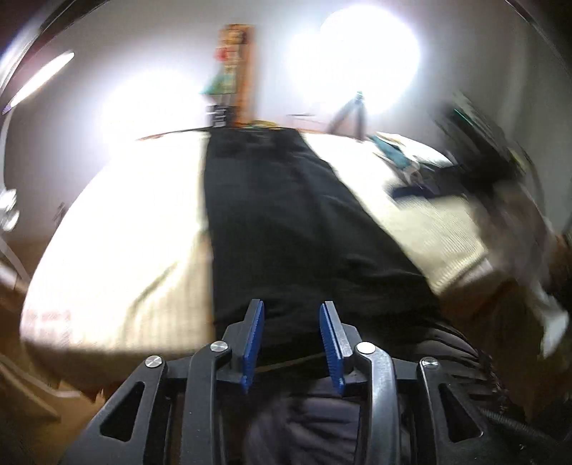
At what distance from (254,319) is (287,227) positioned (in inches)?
5.98

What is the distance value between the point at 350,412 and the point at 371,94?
2.785ft

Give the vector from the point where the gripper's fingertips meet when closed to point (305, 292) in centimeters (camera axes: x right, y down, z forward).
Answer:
(1.6, 0.6, 5.3)

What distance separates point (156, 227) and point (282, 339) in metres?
0.19

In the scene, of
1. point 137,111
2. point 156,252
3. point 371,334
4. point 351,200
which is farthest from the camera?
point 137,111

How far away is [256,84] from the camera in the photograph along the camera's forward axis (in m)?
0.52

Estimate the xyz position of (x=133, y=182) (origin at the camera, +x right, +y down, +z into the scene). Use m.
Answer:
(-0.259, -0.106, 0.296)

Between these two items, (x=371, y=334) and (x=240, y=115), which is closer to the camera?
(x=371, y=334)

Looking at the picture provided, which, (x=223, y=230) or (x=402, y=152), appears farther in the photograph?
(x=402, y=152)

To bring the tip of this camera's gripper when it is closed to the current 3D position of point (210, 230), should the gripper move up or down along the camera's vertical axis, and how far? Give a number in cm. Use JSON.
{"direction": "up", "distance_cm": 5.1}

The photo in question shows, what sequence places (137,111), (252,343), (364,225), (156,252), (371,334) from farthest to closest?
1. (137,111)
2. (364,225)
3. (156,252)
4. (371,334)
5. (252,343)

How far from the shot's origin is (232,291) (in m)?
0.18

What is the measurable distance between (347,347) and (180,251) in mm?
191

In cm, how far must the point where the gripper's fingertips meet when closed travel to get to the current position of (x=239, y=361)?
6.2

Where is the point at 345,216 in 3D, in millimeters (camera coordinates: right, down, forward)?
(76, -36, 277)

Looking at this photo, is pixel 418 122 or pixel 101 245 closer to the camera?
pixel 101 245

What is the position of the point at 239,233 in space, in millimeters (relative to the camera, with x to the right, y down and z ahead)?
(-48, -12, 224)

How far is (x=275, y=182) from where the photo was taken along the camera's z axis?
1.039 feet

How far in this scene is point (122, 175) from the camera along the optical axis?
313 millimetres

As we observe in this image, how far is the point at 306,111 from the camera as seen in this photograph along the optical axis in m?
0.61

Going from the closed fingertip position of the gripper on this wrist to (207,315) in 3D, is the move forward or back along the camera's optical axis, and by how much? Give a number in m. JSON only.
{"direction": "forward", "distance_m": 0.037}

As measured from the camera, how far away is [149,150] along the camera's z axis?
39.7 centimetres

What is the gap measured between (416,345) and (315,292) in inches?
4.94

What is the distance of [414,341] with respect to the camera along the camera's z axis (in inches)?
7.21

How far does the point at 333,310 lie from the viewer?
10.5 centimetres

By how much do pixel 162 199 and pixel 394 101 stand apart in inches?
32.53

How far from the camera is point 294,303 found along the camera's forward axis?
0.573 feet
